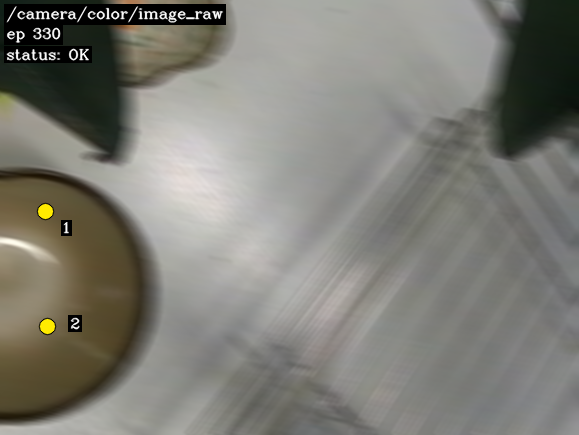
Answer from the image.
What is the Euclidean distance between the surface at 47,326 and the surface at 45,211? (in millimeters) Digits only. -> 59
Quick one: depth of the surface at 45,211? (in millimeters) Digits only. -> 344
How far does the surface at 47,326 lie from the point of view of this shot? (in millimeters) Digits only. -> 355
